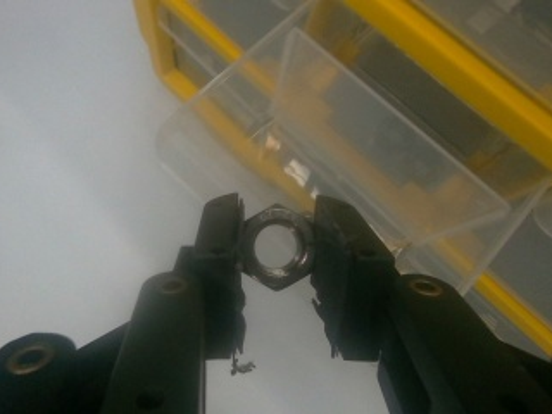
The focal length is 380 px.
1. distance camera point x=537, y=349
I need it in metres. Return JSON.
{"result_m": 0.230}
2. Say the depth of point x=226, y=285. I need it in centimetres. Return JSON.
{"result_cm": 7.7}
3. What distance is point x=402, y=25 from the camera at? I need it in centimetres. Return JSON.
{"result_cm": 14.5}
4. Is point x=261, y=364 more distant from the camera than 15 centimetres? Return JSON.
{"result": true}
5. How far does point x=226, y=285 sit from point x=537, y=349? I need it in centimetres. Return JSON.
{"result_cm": 23.1}
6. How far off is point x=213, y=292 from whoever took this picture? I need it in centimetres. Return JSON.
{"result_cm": 7.7}
